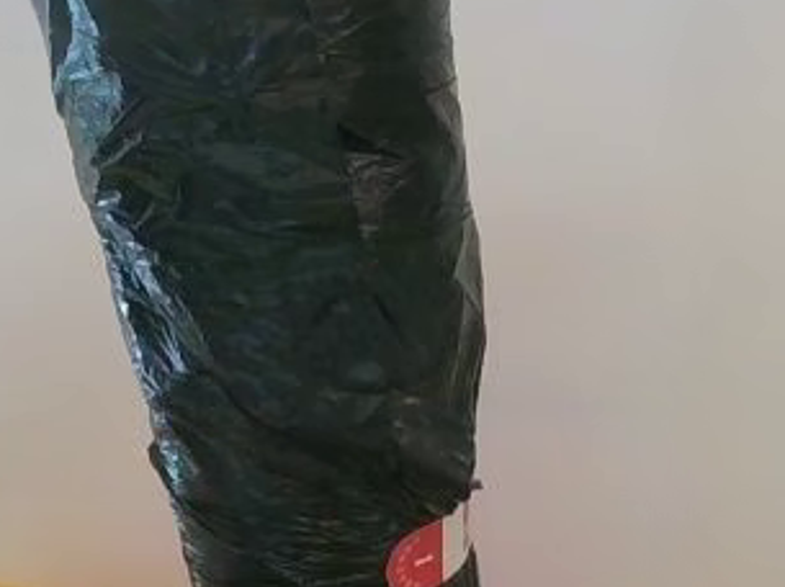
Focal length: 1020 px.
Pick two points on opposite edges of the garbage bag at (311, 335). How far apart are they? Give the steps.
Real span ≈ 4.3 cm
Edges: (133, 352), (479, 319)
Span in the image = √((479 - 133)² + (352 - 319)²) = 348 px
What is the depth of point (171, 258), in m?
0.114
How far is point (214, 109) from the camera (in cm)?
10.4
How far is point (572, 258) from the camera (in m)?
0.406
